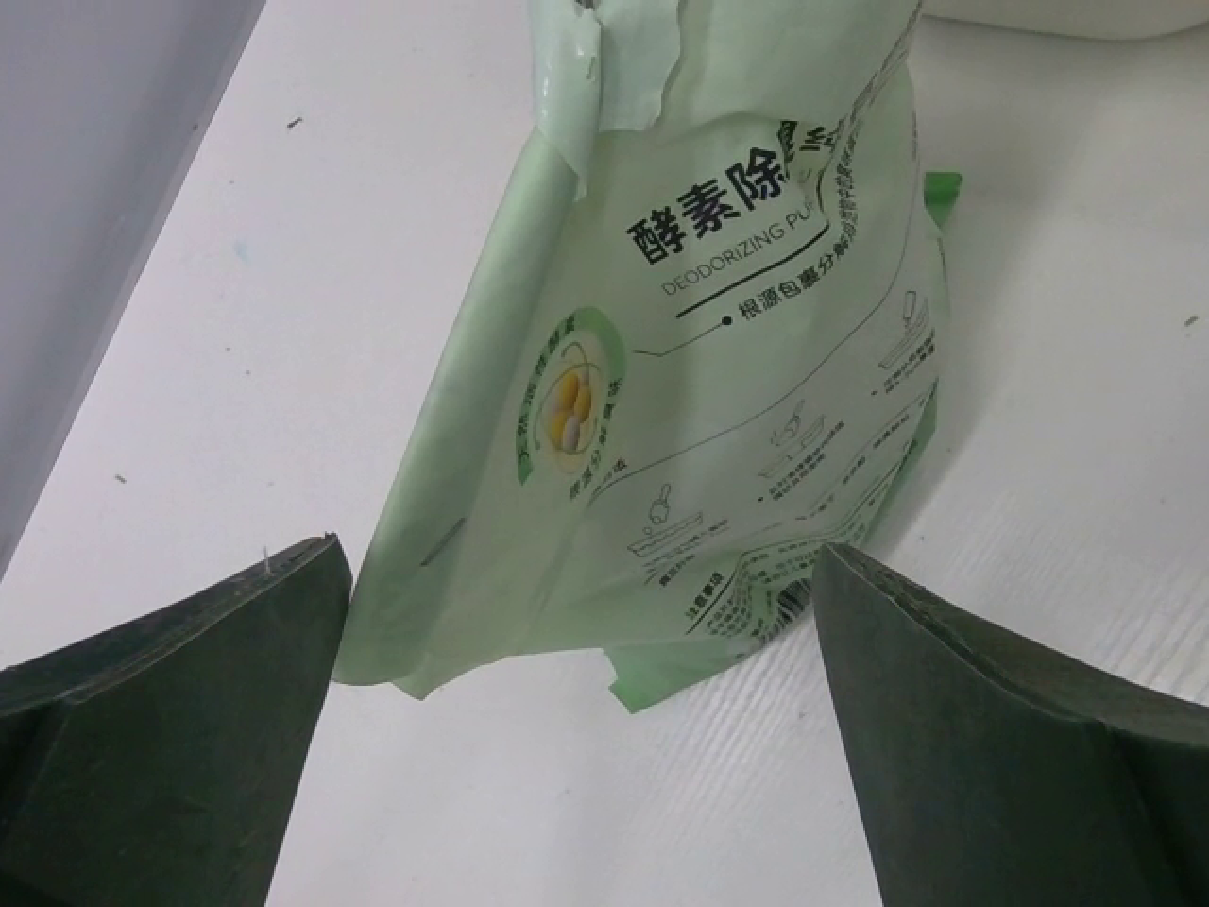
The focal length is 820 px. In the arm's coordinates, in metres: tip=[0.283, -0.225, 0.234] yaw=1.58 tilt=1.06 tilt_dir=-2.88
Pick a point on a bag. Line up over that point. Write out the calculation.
Bag: pixel (677, 420)
Spot straight below the gripper: (768, 558)
Error right in the picture ≈ -0.012 m
Error up in the picture ≈ 0.039 m
Picture right, in the arm's axes = (cos(yaw), sin(yaw)) = (cos(1.58), sin(1.58)) = (-0.009, 1.000)
Picture up, in the arm's axes = (-sin(yaw), cos(yaw)) = (-1.000, -0.009)
Move = error right × picture right + error up × picture up = -0.012 × (-0.009, 1.000) + 0.039 × (-1.000, -0.009) = (-0.039, -0.012) m
Target = tip + move = (0.283, -0.225) + (-0.039, -0.012) = (0.244, -0.237) m
Distance to move = √((-0.039)² + (-0.012)²) = 0.041 m
Already lined up (within 0.02 m)? 0.041 ≥ 0.02, so no
